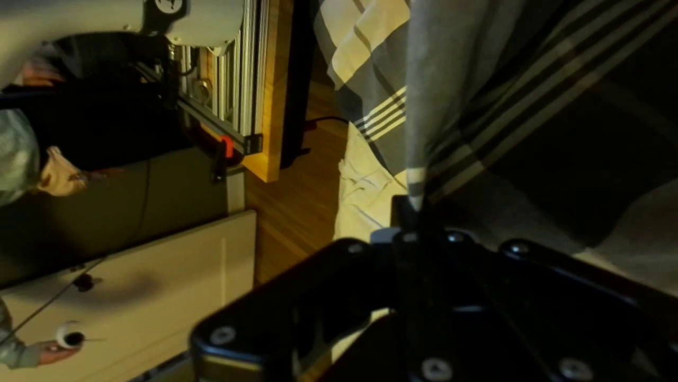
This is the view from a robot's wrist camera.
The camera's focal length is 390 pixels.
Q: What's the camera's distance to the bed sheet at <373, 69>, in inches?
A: approximately 20.1in
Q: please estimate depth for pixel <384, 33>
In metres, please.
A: approximately 0.472m
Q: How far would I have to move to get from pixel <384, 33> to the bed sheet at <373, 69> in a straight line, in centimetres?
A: approximately 5.1cm
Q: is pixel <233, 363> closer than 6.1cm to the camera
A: no
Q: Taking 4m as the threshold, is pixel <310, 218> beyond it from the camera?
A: no
